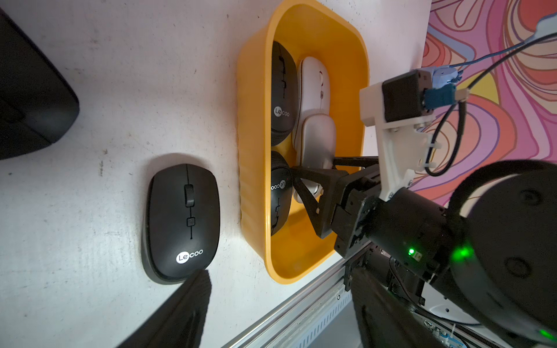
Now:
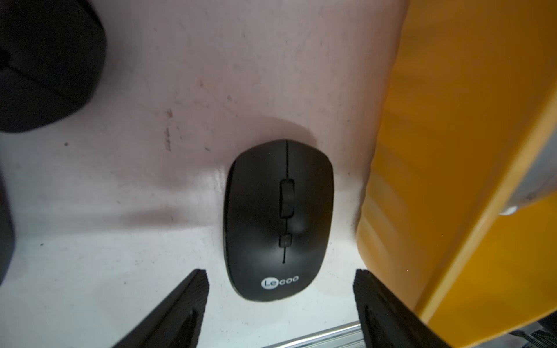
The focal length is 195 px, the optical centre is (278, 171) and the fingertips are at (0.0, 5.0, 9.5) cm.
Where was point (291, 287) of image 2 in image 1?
[198, 260]
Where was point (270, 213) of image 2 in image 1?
[179, 205]
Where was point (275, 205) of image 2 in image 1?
[182, 199]
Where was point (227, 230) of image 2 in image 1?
[149, 222]
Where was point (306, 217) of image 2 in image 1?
[202, 207]
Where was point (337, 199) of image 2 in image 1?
[223, 203]
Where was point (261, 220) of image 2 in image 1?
[173, 211]
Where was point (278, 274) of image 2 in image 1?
[188, 249]
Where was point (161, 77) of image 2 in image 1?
[103, 131]
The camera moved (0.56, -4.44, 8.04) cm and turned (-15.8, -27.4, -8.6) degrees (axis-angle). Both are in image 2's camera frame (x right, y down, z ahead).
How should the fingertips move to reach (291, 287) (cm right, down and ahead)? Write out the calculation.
Same point in image 1: (198, 260)
Lens distortion: small
Corrected for the turn = (198, 260) rotated by (15.8, 27.4, 8.6) degrees = (291, 192)
Shift in y = 192 - 287 = -95 px
Pixels from centre = 192 - 171 = 21 px
Depth = (focal length * move down - pixels from centre * move ahead) / shift = (195 * (-4.44) - 21 * 8.04) / (-95) = (-865.8 - 168.84) / (-95) = -1034.64 / (-95) = 10.9 cm
Right of the camera ~ 0.7 cm
Down from the camera ~ 6.1 cm
From the fingertips = (right, down, depth) - fingertips = (0.7, 6.1, 10.9) - (0.0, 5.0, 9.5) = (0.7, 1.1, 1.4) cm
Between the fingers? maybe
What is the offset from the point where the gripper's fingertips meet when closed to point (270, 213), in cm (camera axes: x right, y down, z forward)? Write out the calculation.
Same point in image 1: (179, 205)
Lens distortion: small
Corrected for the turn = (179, 205) rotated by (15.8, 27.4, 8.6) degrees = (280, 142)
Shift in y = 142 - 213 = -71 px
Pixels from centre = 142 - 171 = -29 px
Depth = (focal length * move down - pixels from centre * move ahead) / shift = (195 * (-4.44) - (-29) * 8.04) / (-71) = (-865.8 - (-233.16)) / (-71) = -632.64 / (-71) = 8.9 cm
Right of the camera = (x - centre x) * depth / focal length = (270 - 278) * 8.9 / 195 = -0.4 cm
Down from the camera = (y - centre y) * depth / focal length = (213 - 171) * 8.9 / 195 = 1.9 cm
From the fingertips = (right, down, depth) - fingertips = (-0.4, 1.9, 8.9) - (0.0, 5.0, 9.5) = (-0.4, -3.1, -0.6) cm
Between the fingers? no
